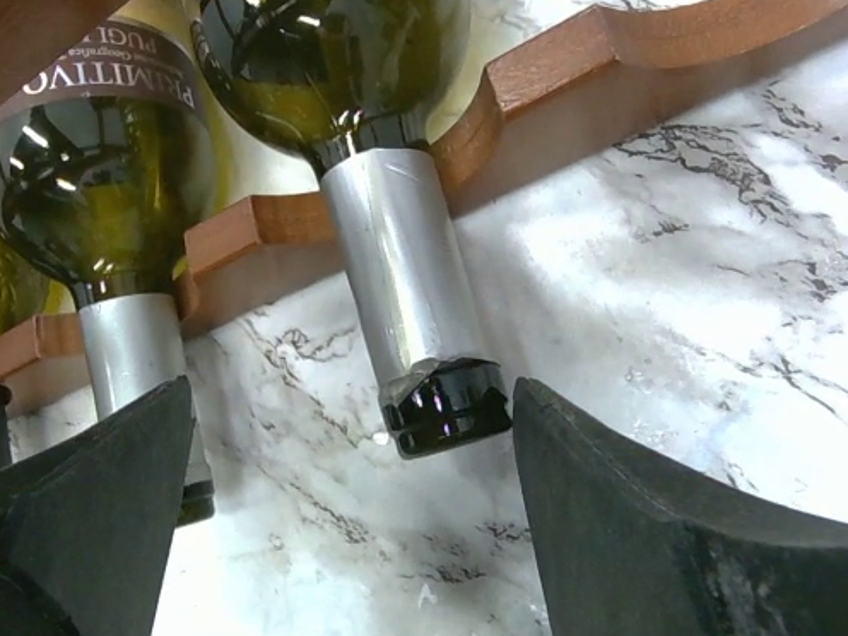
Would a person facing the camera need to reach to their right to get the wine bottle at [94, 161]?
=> yes
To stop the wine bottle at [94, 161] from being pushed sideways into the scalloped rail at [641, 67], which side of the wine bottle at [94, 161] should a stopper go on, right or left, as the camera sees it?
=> right
